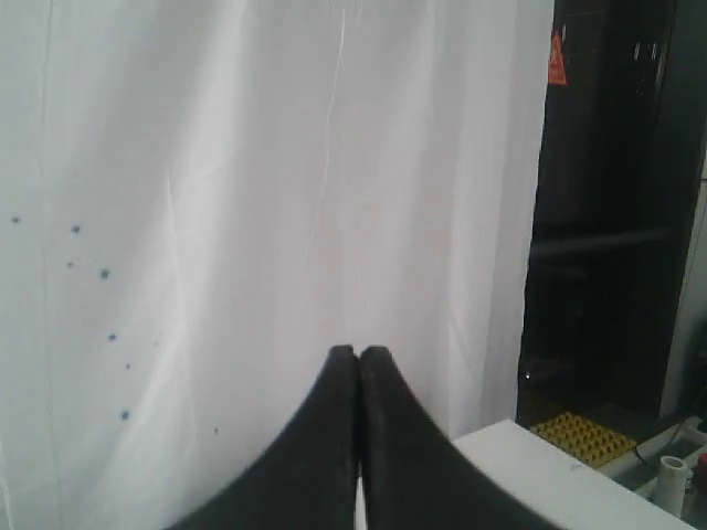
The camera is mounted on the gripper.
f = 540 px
pixel (256, 92) depth (from camera) (metres) = 0.69
viewer distance to pixel (78, 73) (metres) = 0.58
sensor-to-pixel (436, 264) distance (metres) = 0.91
pixel (381, 22) ↔ pixel (78, 73) distance (metres) = 0.40
deeper object, pixel (381, 22) vs pixel (688, 23) = pixel (688, 23)
